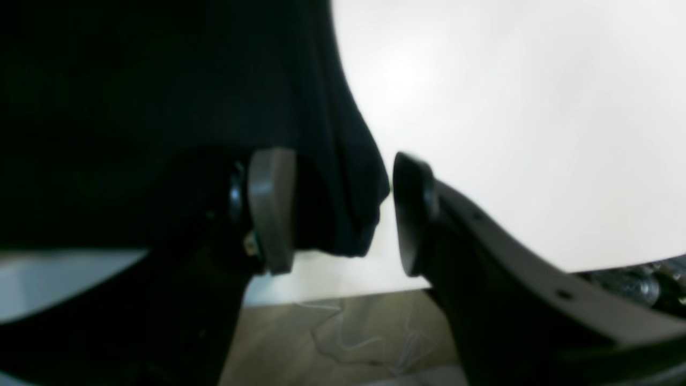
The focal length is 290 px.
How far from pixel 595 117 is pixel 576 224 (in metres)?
0.070

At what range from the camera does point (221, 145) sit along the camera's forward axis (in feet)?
0.398

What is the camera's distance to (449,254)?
0.079 metres

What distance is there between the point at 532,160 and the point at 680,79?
0.120 meters

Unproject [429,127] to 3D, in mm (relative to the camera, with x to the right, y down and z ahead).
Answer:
(42, -32, 144)

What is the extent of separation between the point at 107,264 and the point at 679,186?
376 mm

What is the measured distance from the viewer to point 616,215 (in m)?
0.205

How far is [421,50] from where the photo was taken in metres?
0.135

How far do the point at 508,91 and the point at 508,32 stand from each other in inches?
1.07

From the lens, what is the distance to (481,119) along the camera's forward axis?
14.6 cm

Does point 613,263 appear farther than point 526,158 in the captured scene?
Yes

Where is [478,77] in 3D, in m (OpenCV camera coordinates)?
(0.066, -0.056, 0.142)

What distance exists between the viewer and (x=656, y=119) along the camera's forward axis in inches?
7.17

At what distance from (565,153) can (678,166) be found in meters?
0.130

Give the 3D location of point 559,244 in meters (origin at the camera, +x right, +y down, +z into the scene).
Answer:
(0.142, 0.033, 0.191)

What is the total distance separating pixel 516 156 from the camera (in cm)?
15.6

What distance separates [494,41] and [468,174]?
0.065 m

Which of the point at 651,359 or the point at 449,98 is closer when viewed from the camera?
the point at 651,359

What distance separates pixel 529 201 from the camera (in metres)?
0.167

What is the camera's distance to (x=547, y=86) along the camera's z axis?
0.150 m

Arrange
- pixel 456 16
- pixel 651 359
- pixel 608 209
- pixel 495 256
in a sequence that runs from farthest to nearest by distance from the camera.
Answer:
pixel 608 209, pixel 456 16, pixel 495 256, pixel 651 359

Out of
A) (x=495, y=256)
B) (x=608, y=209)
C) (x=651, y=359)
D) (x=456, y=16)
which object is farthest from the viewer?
(x=608, y=209)

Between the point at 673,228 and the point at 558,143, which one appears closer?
the point at 558,143
